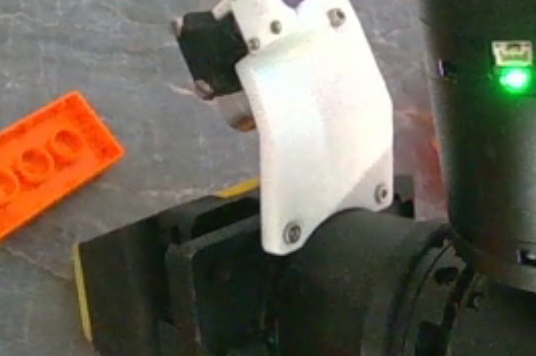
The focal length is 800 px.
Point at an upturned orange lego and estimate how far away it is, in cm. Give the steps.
Position in the image: (27, 165)
Edge pixels: (4, 129), (53, 207)
Apparent size = √((53 − 4)² + (207 − 129)²) = 92 px
Real size ≈ 3.4 cm
Depth = focal length × real size ÷ apparent size = 800 × 3.4 ÷ 92 = 29.6 cm
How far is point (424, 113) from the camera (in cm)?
44.3
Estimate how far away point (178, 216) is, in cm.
21.9
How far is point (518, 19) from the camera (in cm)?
13.3
